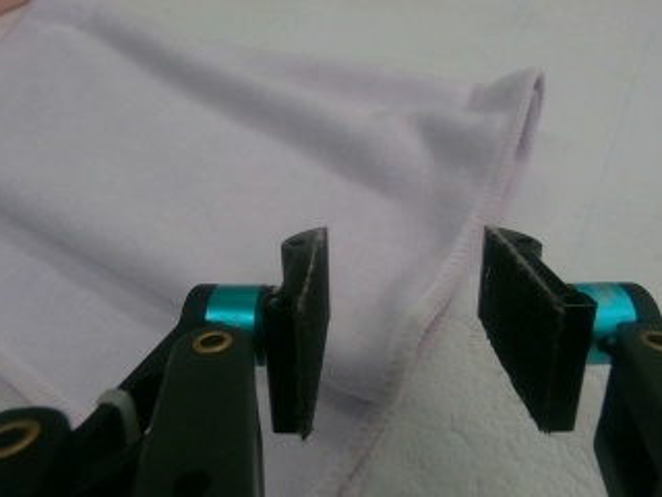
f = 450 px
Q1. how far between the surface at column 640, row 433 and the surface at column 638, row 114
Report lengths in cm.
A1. Somewhere around 20.5 centimetres.

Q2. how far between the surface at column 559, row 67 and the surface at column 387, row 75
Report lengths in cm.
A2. Somewhere around 9.9 centimetres.

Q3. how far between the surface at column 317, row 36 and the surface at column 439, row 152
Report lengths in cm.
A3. Somewhere around 16.1 centimetres.

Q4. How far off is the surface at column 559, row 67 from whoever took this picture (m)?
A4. About 0.243 metres from the camera.

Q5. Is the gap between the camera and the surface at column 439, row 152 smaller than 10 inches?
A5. yes

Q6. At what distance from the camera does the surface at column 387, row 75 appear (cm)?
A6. Close to 23.6 centimetres.

